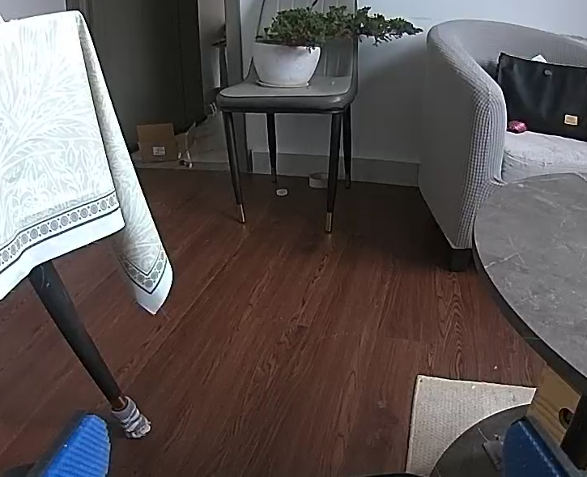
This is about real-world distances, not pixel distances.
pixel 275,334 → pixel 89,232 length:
63 centimetres
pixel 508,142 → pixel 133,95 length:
192 centimetres
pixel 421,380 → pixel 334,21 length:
111 centimetres
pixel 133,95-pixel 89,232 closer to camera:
Pixel 89,232
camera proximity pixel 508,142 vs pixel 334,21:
Pixel 508,142
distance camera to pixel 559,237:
39 centimetres
